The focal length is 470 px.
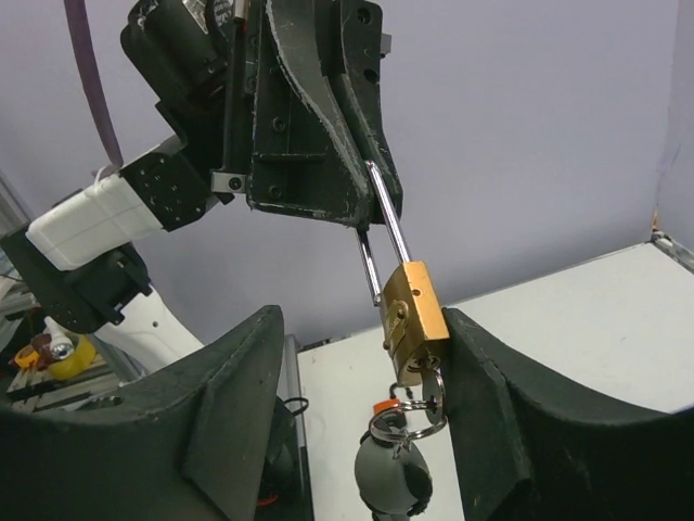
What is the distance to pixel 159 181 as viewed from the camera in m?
0.341

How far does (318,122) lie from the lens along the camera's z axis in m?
0.188

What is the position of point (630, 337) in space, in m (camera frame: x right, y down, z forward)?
(0.443, 0.119, 0.710)

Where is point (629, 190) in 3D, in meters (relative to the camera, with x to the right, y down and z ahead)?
(0.532, -0.132, 0.857)

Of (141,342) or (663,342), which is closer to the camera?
(141,342)

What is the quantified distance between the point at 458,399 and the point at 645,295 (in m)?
0.810

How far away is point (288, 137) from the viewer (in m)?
0.211

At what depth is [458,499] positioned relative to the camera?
579 millimetres

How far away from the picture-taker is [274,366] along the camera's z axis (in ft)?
0.470

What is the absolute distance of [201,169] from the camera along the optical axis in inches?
12.83

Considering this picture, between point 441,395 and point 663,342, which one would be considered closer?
point 441,395

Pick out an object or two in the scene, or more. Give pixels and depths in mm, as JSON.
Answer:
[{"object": "brass padlock", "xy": [414, 319], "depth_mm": 126}]

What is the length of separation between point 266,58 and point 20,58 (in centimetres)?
56.8

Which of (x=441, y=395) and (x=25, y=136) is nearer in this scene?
(x=441, y=395)

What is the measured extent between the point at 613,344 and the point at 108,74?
817mm

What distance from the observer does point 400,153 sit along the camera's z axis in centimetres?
74.7

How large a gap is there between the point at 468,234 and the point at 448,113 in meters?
0.232

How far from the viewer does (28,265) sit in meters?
0.456
